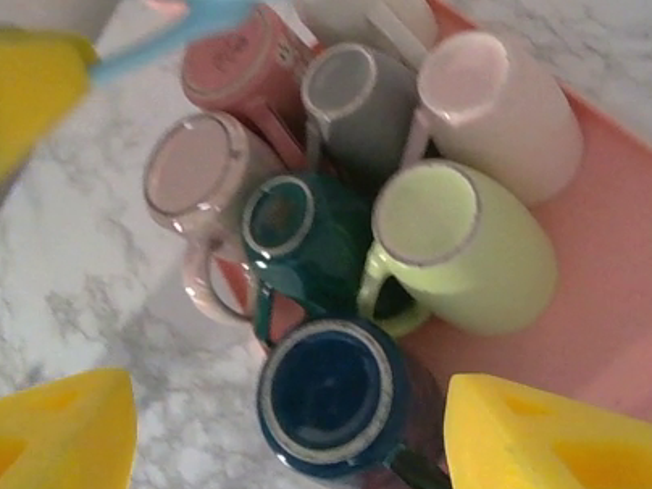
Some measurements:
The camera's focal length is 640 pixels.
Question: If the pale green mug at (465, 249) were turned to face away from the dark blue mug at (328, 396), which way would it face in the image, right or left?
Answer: right

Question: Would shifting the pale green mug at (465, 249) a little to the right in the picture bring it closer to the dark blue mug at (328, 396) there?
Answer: no

